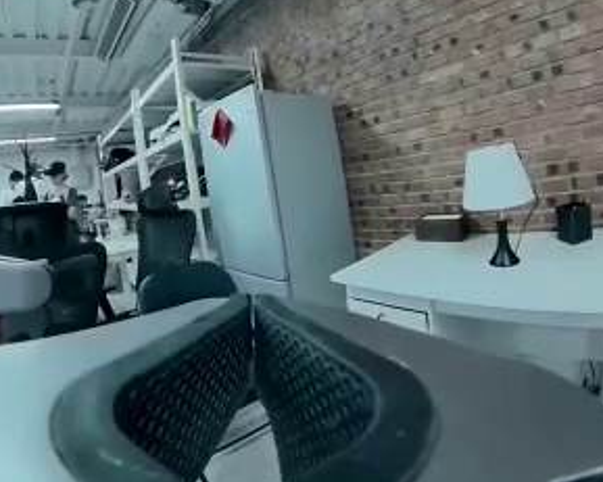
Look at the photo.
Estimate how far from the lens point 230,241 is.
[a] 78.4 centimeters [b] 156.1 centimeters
b
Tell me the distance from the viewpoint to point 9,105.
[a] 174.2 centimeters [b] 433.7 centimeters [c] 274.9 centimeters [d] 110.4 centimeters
c
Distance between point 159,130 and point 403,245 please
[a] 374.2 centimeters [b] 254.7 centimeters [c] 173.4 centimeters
c
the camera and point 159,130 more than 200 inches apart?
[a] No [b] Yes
a
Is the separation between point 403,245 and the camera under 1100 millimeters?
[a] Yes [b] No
b
